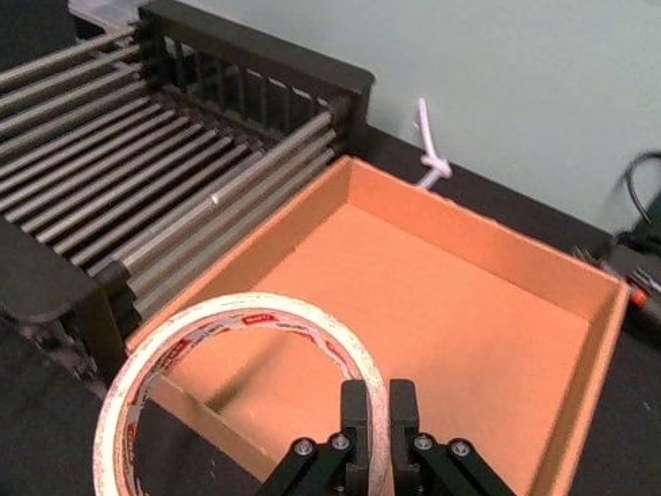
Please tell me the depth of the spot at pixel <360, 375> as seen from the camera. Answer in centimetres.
The spot at pixel <360, 375> sits about 18.3 cm away.
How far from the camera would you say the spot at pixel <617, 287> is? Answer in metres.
Around 0.306 m.
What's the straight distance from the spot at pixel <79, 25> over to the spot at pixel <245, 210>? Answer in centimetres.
Around 36.2 cm.
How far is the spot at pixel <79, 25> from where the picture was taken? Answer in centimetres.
It's roughly 52.8 cm from the lens.
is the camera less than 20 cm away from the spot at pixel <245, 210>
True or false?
false
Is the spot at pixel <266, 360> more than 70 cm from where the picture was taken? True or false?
false
